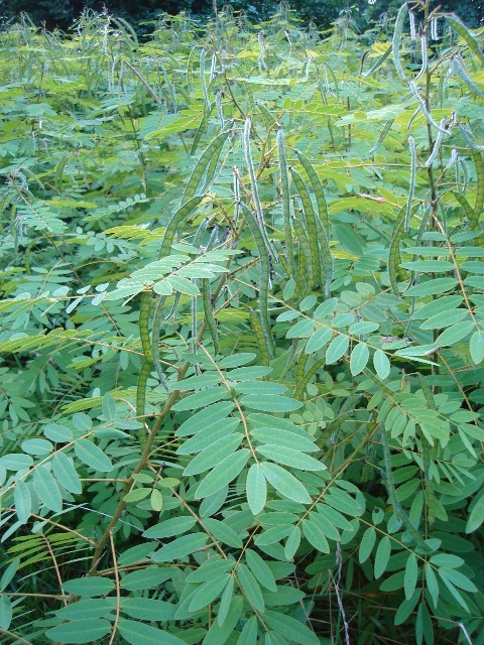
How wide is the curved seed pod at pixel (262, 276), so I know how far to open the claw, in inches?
0.3in
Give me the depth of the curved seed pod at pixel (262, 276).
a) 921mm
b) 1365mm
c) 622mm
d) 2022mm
a)
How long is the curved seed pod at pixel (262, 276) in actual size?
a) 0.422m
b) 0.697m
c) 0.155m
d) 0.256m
c)
